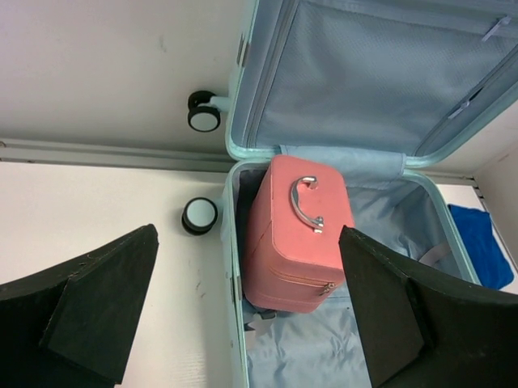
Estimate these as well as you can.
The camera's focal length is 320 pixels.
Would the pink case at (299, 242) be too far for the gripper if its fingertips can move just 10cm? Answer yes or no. yes
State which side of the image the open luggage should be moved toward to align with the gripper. left
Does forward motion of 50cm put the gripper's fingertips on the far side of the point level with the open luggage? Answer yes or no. yes
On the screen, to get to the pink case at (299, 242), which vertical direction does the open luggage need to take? down
